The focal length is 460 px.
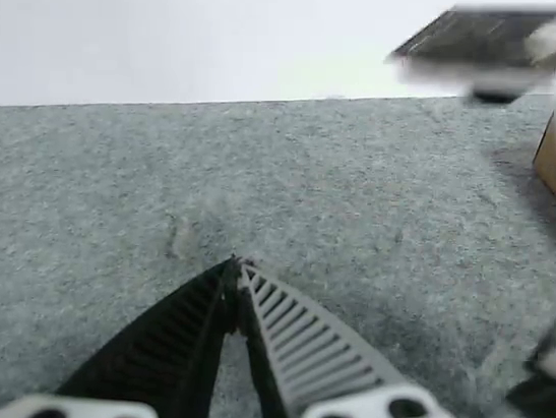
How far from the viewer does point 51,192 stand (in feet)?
1.140

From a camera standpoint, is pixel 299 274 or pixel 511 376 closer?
pixel 511 376

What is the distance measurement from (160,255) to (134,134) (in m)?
0.166

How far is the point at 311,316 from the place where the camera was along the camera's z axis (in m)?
0.101

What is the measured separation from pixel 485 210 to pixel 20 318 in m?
0.295

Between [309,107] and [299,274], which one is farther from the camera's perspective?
[309,107]

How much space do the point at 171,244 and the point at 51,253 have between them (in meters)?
0.078

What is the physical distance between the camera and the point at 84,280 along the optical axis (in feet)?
0.902

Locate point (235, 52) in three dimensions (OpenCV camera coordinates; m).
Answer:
(-0.040, -0.147, 0.427)

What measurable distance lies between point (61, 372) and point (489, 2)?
42.1 centimetres

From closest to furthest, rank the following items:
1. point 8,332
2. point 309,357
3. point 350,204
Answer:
1. point 309,357
2. point 8,332
3. point 350,204

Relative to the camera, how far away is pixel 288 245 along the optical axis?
0.961 feet

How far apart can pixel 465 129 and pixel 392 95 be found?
84 mm

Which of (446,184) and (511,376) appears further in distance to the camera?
(446,184)

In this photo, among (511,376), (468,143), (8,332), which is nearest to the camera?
(511,376)

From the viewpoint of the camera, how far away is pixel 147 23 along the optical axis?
41.2 cm

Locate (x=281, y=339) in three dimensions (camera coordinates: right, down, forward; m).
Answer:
(0.001, 0.027, 0.096)

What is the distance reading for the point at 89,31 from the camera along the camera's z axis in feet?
1.367

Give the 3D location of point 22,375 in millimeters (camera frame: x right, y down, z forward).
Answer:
(-127, 83, 226)

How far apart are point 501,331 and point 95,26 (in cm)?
40.2

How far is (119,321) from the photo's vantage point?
25.0cm

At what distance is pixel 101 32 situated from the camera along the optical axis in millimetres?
417

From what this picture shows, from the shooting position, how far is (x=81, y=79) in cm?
44.8
